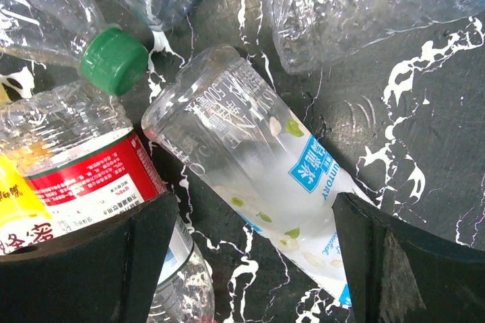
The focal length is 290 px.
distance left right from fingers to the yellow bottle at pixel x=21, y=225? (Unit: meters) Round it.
Left by 0.14 m.
